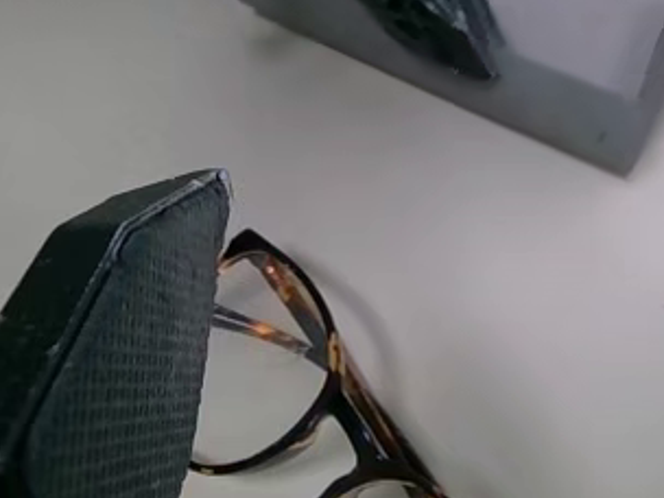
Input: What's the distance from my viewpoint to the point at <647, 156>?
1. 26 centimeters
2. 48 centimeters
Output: 1
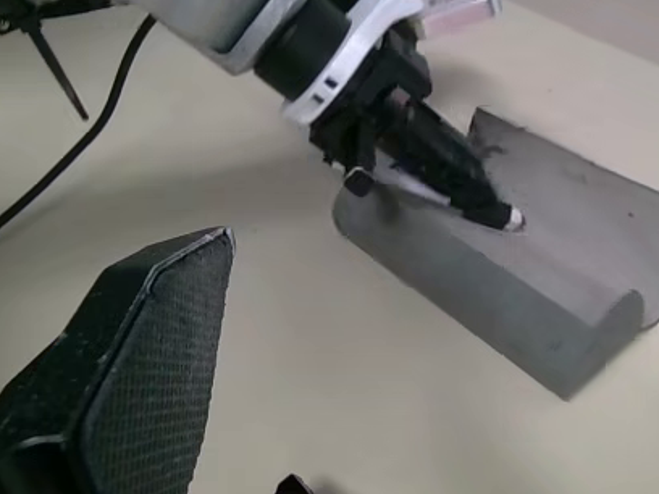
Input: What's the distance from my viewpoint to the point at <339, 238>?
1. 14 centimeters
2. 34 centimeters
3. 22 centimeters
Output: 2
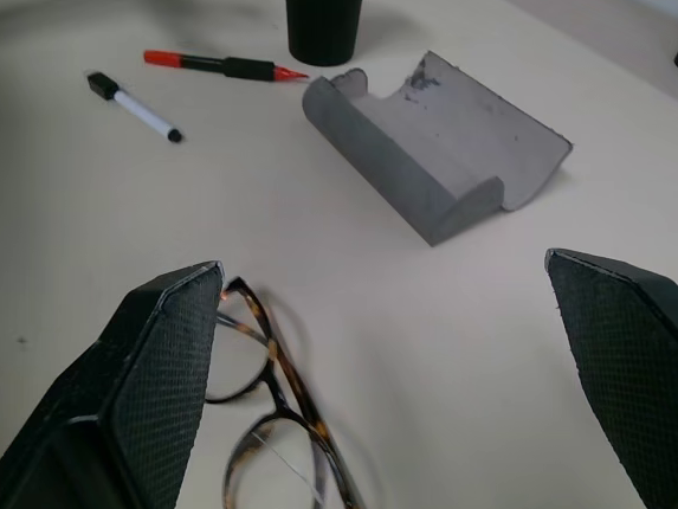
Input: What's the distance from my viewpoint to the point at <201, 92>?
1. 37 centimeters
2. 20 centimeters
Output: 1
